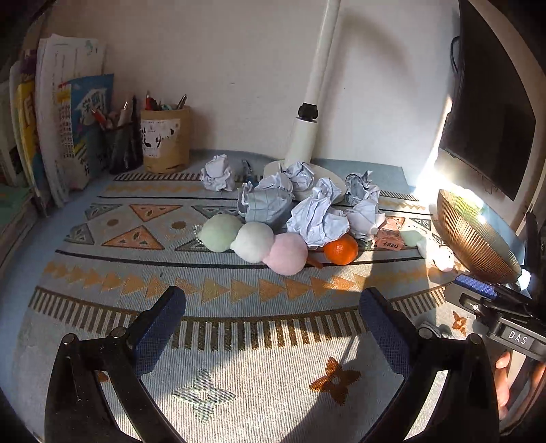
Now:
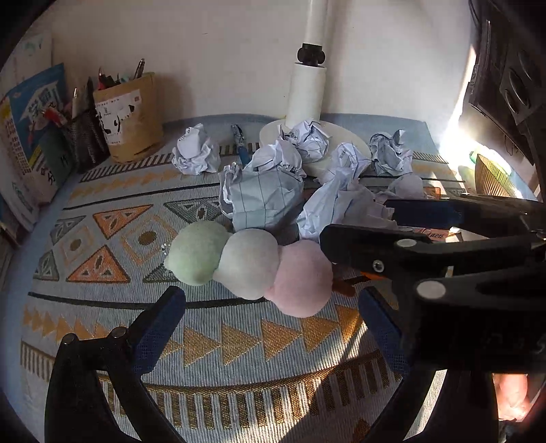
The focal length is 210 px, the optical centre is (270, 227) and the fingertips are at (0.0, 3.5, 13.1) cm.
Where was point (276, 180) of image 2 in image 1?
[276, 192]
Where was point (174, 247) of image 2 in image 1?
[208, 225]
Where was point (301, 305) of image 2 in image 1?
[286, 269]
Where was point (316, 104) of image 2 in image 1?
[309, 150]
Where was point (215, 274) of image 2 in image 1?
[232, 245]
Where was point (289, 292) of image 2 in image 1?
[279, 261]
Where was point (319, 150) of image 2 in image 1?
[306, 183]
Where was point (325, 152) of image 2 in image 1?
[310, 185]
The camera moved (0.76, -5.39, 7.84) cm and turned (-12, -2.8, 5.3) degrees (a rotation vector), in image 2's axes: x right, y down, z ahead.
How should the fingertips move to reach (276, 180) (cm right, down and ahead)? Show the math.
In image 1: (276, 192)
Lens distortion: small
Without the rotation = (276, 192) rotated by (12, 2.8, -5.3) degrees = (281, 143)
Parallax in y = 143 − 180 = -37 px
Pixels from centre = 143 − 227 = -84 px
Depth = (focal length × move down − pixels from centre × move ahead) / parallax = (210 × (-5.39) − (-84) × 7.84) / (-37) = (-1131.9 − (-658.56)) / (-37) = -473.34 / (-37) = 12.8 cm
Right of the camera = (x − centre x) × depth / focal length = (276 − 270) × 12.8 / 210 = 0.4 cm
Down from the camera = (y − centre y) × depth / focal length = (180 − 227) × 12.8 / 210 = -2.9 cm
From the fingertips = (right, down, depth) − fingertips = (0.4, -2.9, 12.8) − (0.0, 3.5, 13.1) = (0.4, -6.4, -0.3) cm
Between the fingers? no
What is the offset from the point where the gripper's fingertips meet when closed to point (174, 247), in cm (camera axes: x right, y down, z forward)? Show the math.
In image 1: (208, 225)
Lens distortion: small
Without the rotation = (208, 225) rotated by (12, 2.8, -5.3) degrees = (216, 186)
Parallax in y = 186 − 247 = -61 px
Pixels from centre = 186 − 227 = -41 px
Depth = (focal length × move down − pixels from centre × move ahead) / parallax = (210 × (-5.39) − (-41) × 7.84) / (-61) = (-1131.9 − (-321.44)) / (-61) = -810.46 / (-61) = 13.3 cm
Right of the camera ≈ -6.5 cm
Down from the camera ≈ 1.3 cm
From the fingertips = (right, down, depth) − fingertips = (-6.5, 1.3, 13.3) − (0.0, 3.5, 13.1) = (-6.5, -2.2, 0.2) cm
Between the fingers? no
